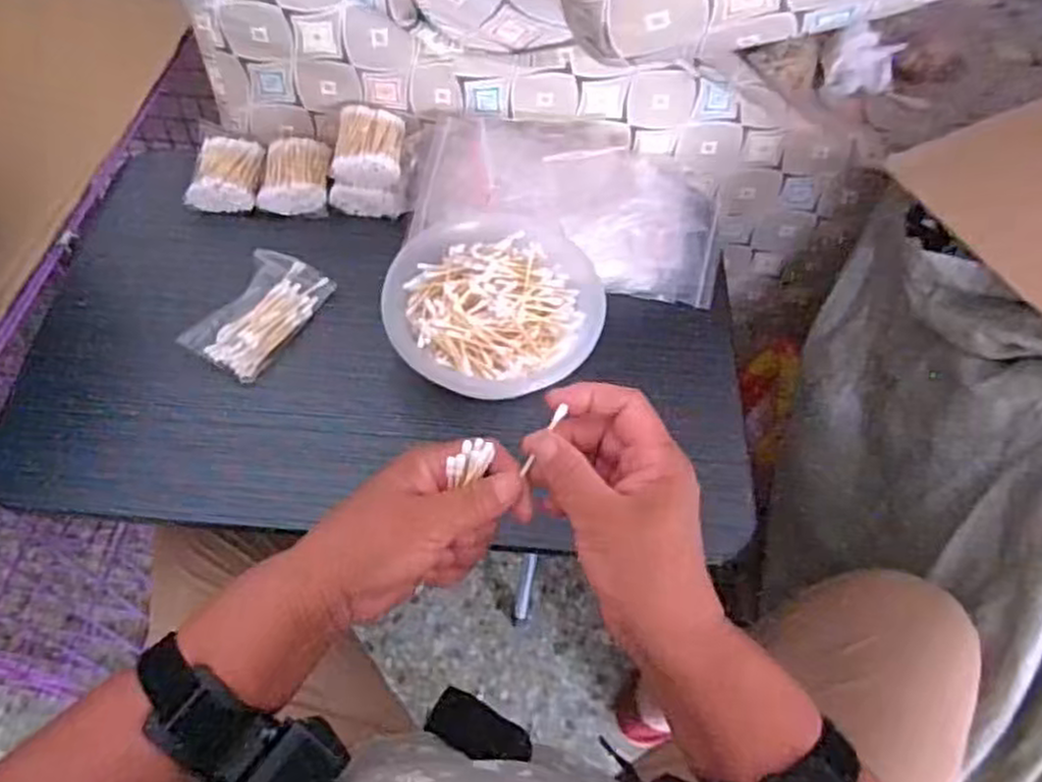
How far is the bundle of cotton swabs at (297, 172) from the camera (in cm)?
69.7
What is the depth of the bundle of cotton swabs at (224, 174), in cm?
70.0
